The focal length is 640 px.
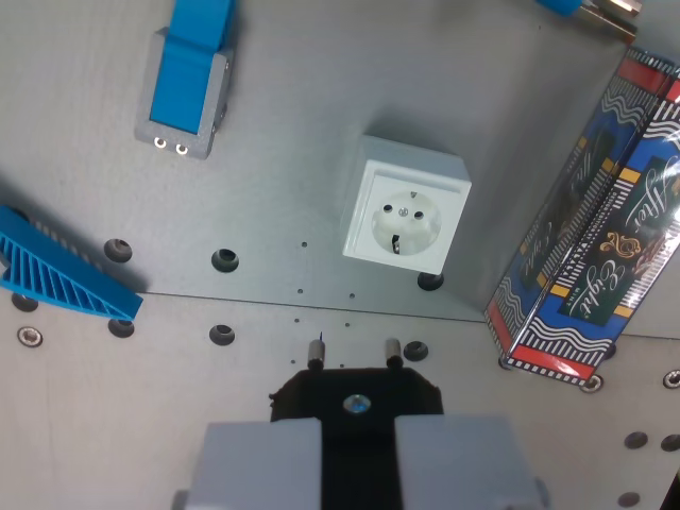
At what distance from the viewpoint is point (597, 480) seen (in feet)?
1.733

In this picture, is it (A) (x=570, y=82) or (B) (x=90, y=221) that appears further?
(B) (x=90, y=221)

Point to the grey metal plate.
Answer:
(276,159)

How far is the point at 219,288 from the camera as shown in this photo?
43.8 cm

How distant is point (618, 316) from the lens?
38.3 cm

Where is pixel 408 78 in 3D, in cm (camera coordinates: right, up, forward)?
(3.9, 10.9, 37.5)

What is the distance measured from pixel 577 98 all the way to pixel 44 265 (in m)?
0.340

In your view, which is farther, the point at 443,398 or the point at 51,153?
the point at 443,398

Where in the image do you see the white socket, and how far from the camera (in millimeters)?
(406,214), 380 millimeters

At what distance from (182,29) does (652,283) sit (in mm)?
298

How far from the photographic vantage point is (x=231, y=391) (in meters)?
0.477

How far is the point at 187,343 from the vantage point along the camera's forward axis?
0.458 metres

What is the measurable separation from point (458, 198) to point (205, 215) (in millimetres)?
163

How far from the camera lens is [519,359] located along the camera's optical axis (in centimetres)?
39.6

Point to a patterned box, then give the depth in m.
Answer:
(600, 228), 0.357 m

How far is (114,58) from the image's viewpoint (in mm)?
367

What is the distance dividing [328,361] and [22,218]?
226mm

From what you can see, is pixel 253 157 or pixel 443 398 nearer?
pixel 253 157

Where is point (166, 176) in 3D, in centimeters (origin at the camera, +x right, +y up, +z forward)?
(-11.0, 5.4, 40.0)

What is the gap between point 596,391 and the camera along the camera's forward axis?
19.12 inches
